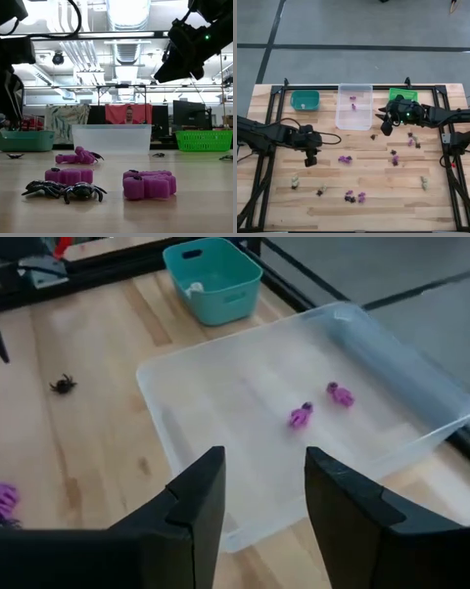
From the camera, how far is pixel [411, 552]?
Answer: Around 2.1 in.
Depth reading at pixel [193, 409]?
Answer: Around 13.8 in.
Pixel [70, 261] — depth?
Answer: Around 20.9 in.
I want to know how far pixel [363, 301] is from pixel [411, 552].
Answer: Around 85.4 in.
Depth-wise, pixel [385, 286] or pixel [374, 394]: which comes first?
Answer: Pixel [374, 394].
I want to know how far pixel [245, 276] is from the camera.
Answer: Around 18.6 in.
